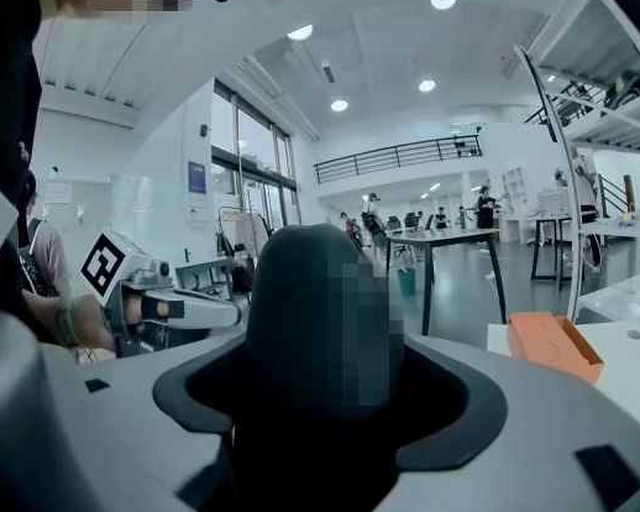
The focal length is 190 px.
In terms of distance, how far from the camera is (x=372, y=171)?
18.386 ft

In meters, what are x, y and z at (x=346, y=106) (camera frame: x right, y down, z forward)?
(0.825, -4.841, 5.009)

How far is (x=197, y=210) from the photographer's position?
2.307 metres

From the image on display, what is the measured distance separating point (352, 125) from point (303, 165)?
7.592 feet

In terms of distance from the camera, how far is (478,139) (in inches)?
175.94

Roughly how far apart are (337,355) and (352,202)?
638.3 centimetres

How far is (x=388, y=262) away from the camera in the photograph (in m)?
2.196

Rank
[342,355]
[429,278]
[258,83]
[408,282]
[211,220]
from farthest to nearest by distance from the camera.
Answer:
1. [258,83]
2. [211,220]
3. [408,282]
4. [429,278]
5. [342,355]

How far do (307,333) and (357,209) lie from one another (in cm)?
642.4

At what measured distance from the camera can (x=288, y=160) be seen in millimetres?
5523

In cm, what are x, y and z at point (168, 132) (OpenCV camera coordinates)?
(-204.5, -159.2, 181.5)

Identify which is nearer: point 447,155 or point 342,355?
point 342,355

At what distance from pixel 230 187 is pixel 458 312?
4077 mm

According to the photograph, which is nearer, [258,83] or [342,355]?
[342,355]

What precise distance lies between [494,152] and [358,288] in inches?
277.98

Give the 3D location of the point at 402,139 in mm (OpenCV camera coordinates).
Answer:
(2737, -3899, 5255)

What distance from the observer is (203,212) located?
2.403m

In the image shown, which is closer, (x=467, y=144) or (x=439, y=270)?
(x=439, y=270)

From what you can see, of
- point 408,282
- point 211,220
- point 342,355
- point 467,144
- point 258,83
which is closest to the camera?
point 342,355

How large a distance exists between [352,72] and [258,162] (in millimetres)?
3786

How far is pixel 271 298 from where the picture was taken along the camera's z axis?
10.2cm

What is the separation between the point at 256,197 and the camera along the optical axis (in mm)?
4069

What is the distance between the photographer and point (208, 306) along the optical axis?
183mm
